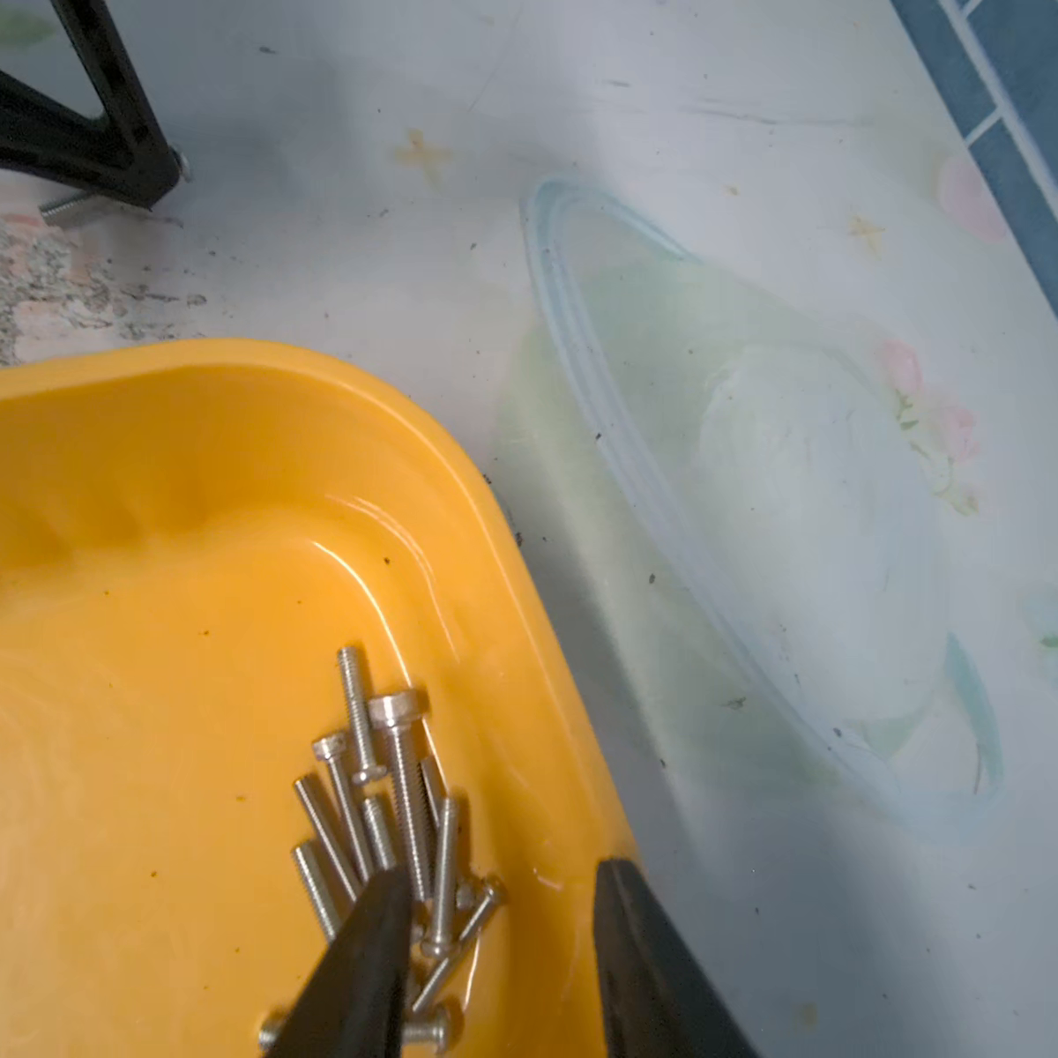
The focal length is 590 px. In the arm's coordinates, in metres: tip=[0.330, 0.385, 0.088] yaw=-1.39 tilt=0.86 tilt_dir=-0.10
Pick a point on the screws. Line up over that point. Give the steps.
Screws: at (405, 794)
Where the gripper would land: (411, 843)
Offset right in the image ≈ -0.002 m
Offset up in the image ≈ 0.011 m
Image right, in the arm's axes = (cos(yaw), sin(yaw)) = (cos(-1.39), sin(-1.39)) = (0.180, -0.984)
Image up, in the arm's axes = (-sin(yaw), cos(yaw)) = (0.984, 0.180)
Move = offset right × image right + offset up × image up = -0.002 × (0.180, -0.984) + 0.011 × (0.984, 0.180) = (0.010, 0.004) m
Goal = tip + move = (0.330, 0.385) + (0.010, 0.004) = (0.340, 0.389) m
Distance to move = √(0.010² + 0.004²) = 0.011 m
Lined up already (within 0.02 m)? 0.011 < 0.02, so yes
